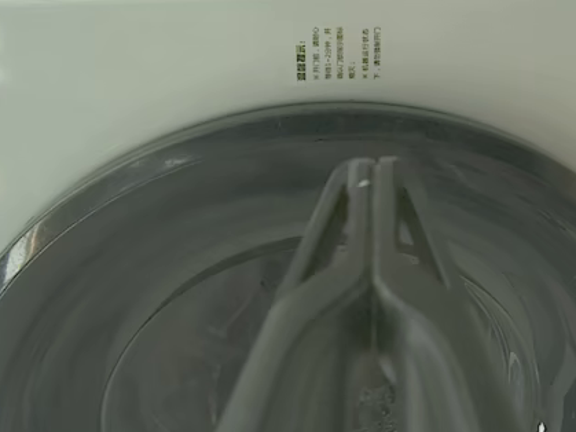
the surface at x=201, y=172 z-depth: 15.0 in.
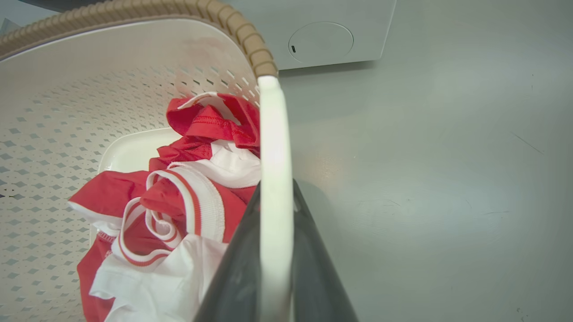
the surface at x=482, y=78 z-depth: 9.1 in.
